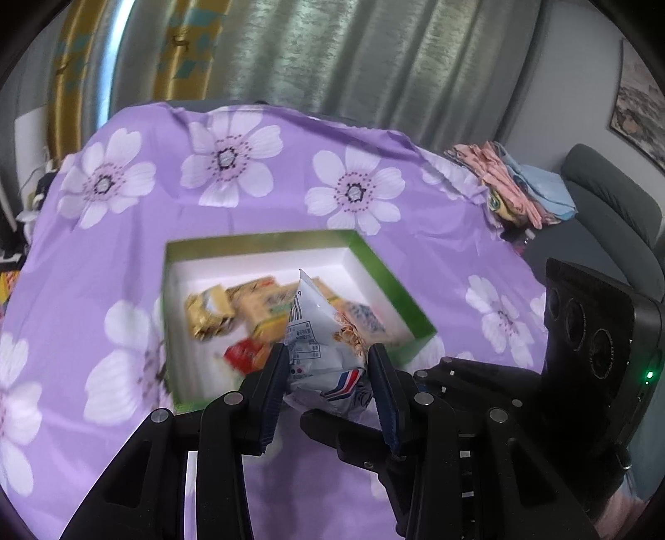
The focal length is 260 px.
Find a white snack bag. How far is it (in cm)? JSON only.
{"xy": [328, 379], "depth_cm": 10.8}
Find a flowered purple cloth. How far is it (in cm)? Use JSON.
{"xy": [160, 175], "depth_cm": 41.9}
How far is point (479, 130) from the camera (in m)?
1.01
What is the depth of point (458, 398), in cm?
11.8
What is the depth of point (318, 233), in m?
0.35
